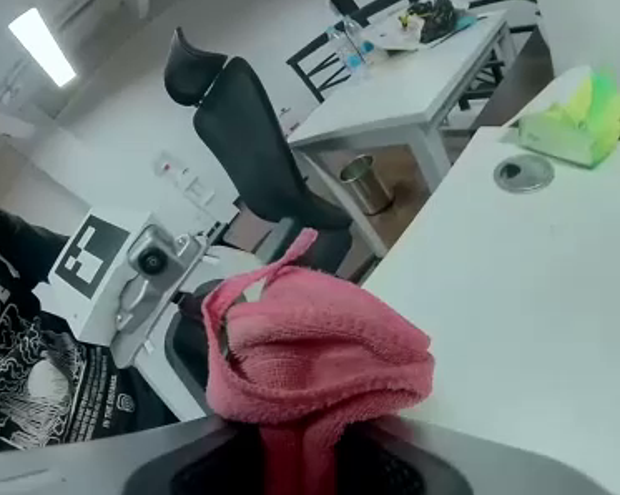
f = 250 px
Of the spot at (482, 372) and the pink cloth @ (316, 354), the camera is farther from the spot at (482, 372).
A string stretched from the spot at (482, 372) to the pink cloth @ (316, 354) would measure 15.5 centimeters.
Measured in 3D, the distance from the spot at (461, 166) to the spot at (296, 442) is 35.0 centimeters.
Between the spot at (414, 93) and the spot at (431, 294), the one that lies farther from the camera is the spot at (414, 93).
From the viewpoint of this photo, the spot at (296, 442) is 6.9 centimeters away.
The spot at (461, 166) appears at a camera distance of 29.8 centimeters.
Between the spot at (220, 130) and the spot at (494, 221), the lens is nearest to the spot at (494, 221).
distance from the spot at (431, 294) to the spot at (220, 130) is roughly 83.1 centimeters
